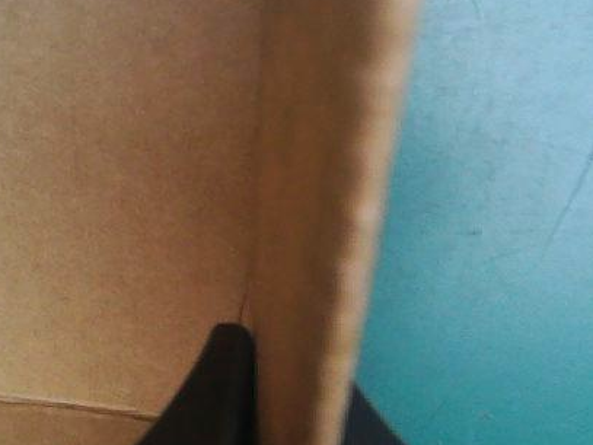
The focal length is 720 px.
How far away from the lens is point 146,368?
205 mm

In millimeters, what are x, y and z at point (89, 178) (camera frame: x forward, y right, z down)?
(191, -56, -12)

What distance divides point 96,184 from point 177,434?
119 mm

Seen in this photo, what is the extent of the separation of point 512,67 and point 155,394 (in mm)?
133

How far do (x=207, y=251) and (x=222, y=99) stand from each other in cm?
4.1

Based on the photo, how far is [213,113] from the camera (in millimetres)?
186

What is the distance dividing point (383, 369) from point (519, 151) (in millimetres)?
74

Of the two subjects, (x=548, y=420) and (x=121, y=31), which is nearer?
(x=121, y=31)

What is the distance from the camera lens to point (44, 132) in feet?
0.617

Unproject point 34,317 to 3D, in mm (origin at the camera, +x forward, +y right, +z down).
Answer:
(206, -76, 27)

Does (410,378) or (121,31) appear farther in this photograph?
(410,378)

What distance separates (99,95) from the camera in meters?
0.185

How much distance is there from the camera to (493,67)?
0.633 ft

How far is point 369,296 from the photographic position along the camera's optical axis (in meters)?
0.208

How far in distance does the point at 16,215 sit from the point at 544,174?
0.144m

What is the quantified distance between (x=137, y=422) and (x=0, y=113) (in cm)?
9.4

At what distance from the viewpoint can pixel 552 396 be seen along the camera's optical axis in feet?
0.708

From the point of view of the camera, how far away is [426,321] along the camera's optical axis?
8.31 inches

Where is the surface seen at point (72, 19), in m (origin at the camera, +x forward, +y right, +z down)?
(0.179, -0.057, -0.052)

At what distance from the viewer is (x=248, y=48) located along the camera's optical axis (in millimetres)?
182

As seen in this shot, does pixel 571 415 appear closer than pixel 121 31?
No
